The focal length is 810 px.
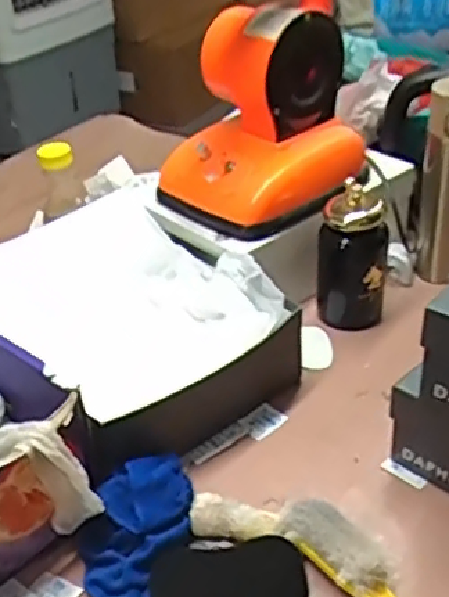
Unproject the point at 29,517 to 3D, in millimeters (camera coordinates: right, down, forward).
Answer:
(-166, 186, 667)

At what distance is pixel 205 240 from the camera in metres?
0.920

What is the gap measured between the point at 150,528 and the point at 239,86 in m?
0.504

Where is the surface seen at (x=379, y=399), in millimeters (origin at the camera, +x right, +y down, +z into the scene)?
(162, 107, 852)

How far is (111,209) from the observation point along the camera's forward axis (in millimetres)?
983

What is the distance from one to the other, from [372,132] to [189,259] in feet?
1.014

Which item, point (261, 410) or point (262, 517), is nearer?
point (262, 517)

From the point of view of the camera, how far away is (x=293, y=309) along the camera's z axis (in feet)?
2.718

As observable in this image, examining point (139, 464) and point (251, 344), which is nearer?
point (139, 464)

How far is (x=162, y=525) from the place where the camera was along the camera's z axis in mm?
673

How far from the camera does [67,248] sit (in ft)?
3.118

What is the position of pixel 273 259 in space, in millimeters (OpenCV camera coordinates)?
(55, -43, 930)

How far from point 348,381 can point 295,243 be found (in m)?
0.165

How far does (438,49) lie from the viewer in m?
1.204

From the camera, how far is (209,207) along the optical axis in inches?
37.54

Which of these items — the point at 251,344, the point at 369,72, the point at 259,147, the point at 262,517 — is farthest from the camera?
the point at 369,72

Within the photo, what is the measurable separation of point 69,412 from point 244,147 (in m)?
0.395

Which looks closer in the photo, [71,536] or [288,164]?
[71,536]

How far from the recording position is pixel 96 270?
924 mm

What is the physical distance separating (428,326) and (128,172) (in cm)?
58.3

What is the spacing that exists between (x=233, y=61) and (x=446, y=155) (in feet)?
0.843

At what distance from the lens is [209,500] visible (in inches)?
27.82

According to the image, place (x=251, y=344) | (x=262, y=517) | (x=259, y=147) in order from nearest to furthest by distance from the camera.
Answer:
(x=262, y=517)
(x=251, y=344)
(x=259, y=147)
